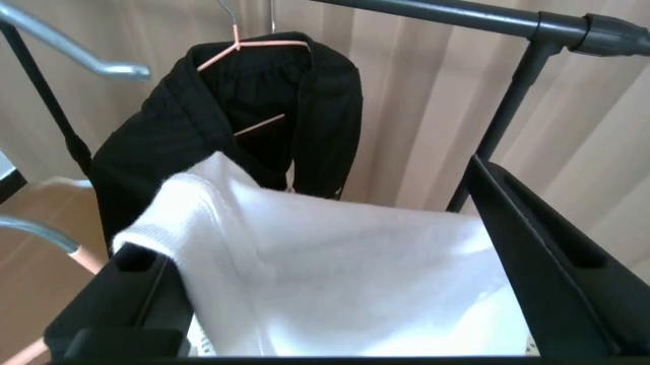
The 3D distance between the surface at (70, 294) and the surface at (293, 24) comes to 48.0 inches.
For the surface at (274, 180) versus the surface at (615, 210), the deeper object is the surface at (615, 210).
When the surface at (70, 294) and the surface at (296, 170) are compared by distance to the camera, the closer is the surface at (296, 170).
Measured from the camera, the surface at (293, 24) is 29.8 inches away.
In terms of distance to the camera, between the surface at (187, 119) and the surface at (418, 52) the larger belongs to the surface at (418, 52).
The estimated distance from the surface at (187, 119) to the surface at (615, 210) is 42.7 inches.
